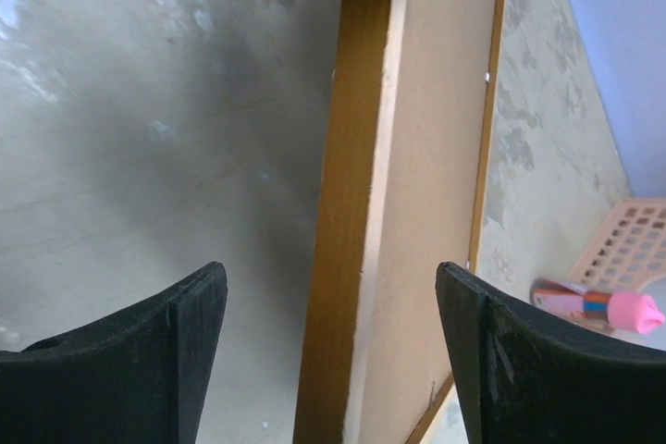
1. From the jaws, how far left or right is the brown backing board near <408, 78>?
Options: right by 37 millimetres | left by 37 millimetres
right by 37 millimetres
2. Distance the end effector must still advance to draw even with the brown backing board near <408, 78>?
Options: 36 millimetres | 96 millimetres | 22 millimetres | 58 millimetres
96 millimetres
